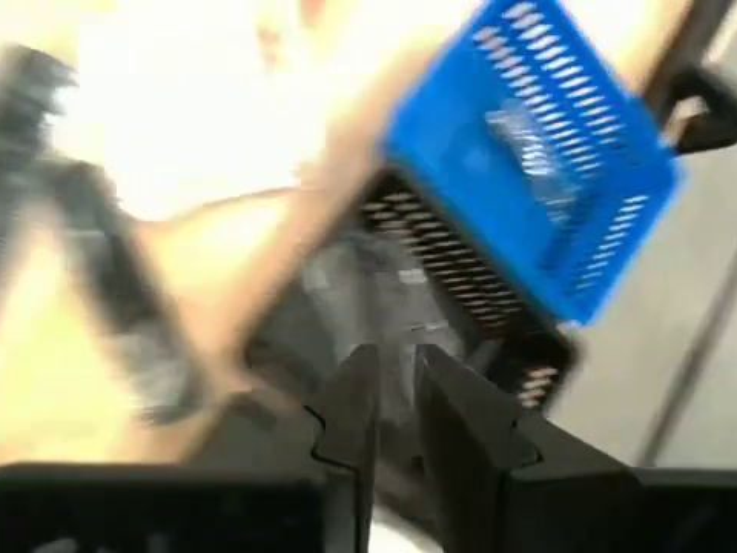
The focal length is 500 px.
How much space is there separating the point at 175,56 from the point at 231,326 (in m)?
0.132

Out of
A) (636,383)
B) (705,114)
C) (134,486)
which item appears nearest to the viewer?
(134,486)

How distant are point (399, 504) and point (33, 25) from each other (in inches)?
10.80

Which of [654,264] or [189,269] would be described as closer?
[189,269]

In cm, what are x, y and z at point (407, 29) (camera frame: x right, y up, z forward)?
(2.2, 13.7, 27.9)

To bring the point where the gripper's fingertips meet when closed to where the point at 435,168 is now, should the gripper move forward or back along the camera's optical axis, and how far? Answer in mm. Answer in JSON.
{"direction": "forward", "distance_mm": 117}

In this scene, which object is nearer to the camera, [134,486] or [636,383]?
[134,486]

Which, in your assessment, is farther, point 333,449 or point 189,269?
point 189,269

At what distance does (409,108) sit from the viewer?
0.748 feet

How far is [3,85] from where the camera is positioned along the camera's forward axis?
0.205 meters

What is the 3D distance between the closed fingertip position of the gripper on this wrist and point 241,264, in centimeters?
15.9

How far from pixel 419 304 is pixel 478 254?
1.98 inches

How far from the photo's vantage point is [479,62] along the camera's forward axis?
0.287 meters

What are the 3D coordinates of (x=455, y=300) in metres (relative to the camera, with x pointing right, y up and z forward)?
(0.050, -0.014, 0.293)

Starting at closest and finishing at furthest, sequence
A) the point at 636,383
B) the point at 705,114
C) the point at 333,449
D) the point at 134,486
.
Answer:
the point at 134,486, the point at 333,449, the point at 705,114, the point at 636,383

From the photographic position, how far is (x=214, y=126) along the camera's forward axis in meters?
0.238

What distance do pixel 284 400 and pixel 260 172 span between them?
11.9 centimetres

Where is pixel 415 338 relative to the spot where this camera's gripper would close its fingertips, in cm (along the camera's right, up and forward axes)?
(2.0, -1.6, 17.4)

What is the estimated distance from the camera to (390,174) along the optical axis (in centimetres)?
22.4

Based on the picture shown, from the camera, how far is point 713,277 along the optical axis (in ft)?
5.486

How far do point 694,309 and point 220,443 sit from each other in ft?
5.905

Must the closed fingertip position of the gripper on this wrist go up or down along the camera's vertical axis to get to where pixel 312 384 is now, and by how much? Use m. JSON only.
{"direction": "down", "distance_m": 0.039}

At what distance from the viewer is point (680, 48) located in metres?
0.348

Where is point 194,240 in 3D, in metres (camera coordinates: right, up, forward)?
(-0.085, 0.018, 0.240)

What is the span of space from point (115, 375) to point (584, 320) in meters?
0.237

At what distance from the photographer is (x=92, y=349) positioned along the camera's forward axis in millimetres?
225

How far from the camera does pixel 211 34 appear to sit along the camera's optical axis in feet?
0.778
